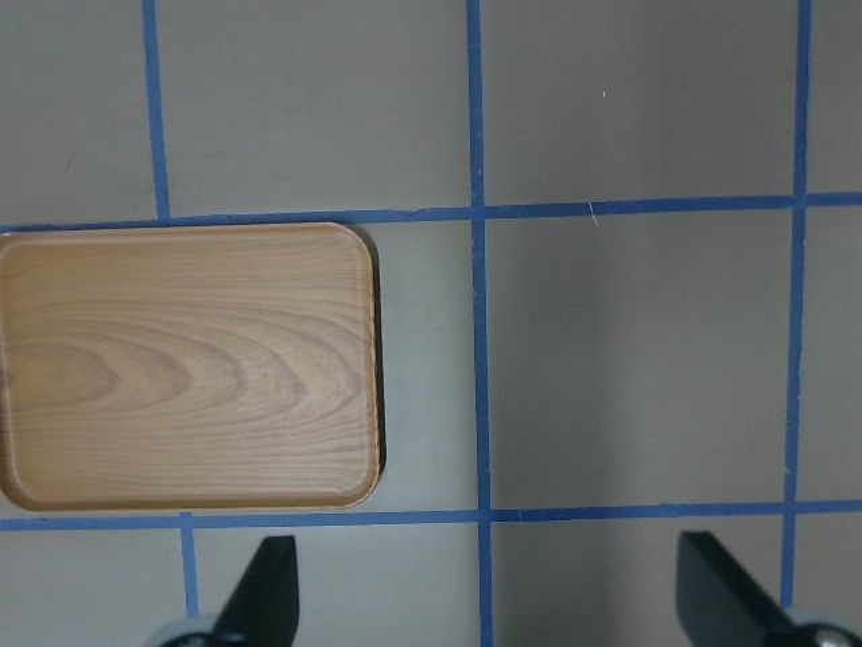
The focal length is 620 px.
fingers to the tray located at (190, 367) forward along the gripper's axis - 33.7 centimeters
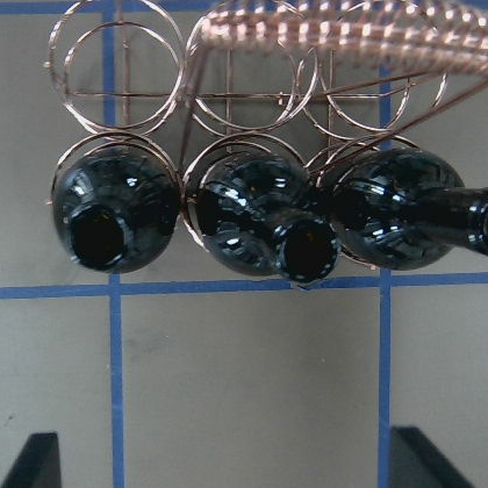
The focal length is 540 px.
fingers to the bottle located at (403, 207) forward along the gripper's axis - 13.9 centimeters
